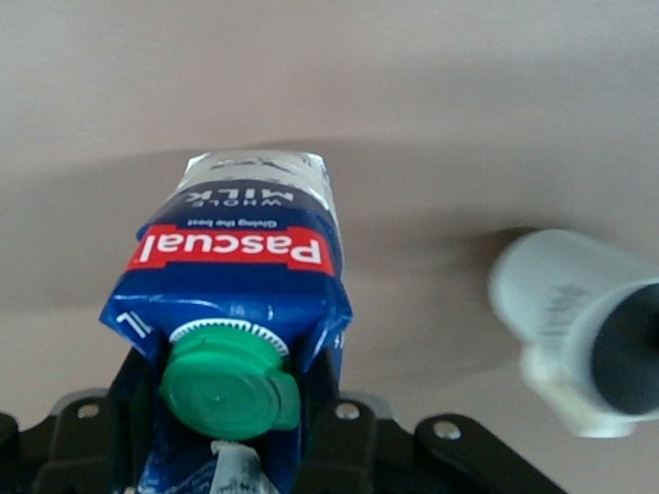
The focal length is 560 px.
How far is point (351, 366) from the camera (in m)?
0.404
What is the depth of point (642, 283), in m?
0.281
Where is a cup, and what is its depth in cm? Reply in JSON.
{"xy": [578, 321], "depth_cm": 28.8}
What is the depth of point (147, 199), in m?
0.373
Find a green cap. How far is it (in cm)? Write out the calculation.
Pixel: (231, 379)
Edges: (160, 383), (296, 383)
Size in pixels = 296 − 160 = 136 px
Real size ≈ 3.3 cm
Depth = focal length × real size / size in pixels = 560 × 3.3 / 136 = 13.6 cm
